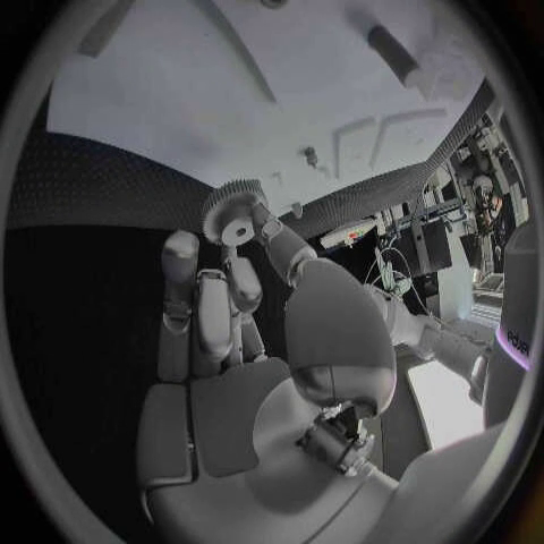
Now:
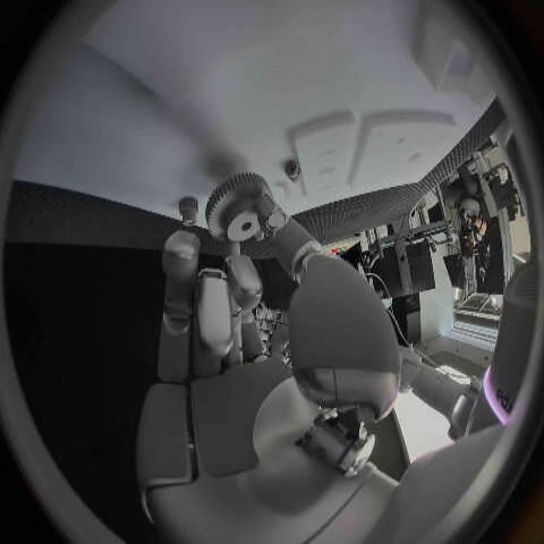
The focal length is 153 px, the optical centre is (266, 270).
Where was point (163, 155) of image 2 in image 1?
[251, 142]
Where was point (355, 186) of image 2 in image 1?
[375, 167]
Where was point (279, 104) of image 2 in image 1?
[332, 114]
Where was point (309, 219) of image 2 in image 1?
[337, 199]
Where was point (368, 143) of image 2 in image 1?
[385, 136]
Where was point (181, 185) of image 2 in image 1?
[254, 167]
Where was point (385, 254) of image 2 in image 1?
[403, 235]
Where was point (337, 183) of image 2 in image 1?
[362, 166]
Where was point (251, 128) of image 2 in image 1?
[312, 129]
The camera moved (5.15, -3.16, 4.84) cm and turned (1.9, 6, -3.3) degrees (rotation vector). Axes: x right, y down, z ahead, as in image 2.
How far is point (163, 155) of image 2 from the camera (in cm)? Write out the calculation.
In image 1: (251, 142)
Lens distortion: too large to triangulate
Estimated depth ≈ 8.4 cm
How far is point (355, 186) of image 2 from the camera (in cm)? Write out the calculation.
In image 1: (375, 167)
Lens distortion: too large to triangulate
Estimated depth ≈ 18.7 cm
